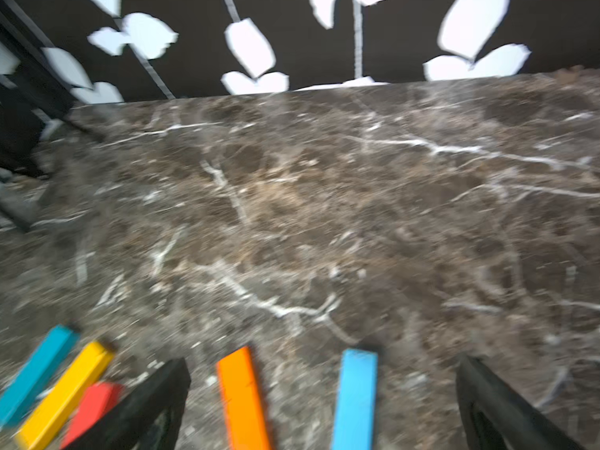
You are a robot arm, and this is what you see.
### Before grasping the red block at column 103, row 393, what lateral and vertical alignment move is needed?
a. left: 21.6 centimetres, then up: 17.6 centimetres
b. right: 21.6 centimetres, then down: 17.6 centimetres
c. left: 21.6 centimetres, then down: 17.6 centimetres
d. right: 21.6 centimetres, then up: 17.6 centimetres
c. left: 21.6 centimetres, then down: 17.6 centimetres

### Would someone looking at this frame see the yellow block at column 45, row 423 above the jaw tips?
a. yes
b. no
b. no

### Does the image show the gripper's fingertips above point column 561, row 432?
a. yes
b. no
a. yes

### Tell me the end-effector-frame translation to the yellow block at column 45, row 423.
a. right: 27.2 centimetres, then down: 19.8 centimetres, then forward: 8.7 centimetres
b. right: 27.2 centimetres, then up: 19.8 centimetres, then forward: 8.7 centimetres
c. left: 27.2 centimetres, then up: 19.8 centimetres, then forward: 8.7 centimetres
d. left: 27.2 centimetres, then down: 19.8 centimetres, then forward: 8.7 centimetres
d. left: 27.2 centimetres, then down: 19.8 centimetres, then forward: 8.7 centimetres

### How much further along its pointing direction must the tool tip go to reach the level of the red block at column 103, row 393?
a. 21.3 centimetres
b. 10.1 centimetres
b. 10.1 centimetres

